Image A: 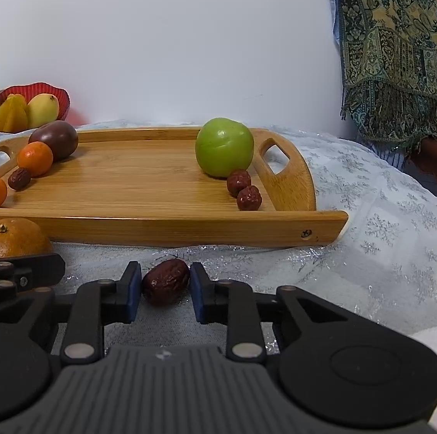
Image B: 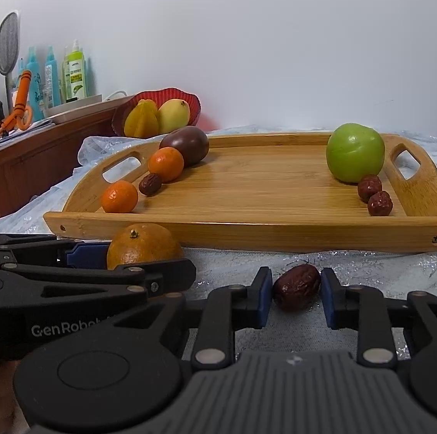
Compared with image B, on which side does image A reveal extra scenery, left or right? right
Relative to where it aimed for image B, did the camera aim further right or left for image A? right
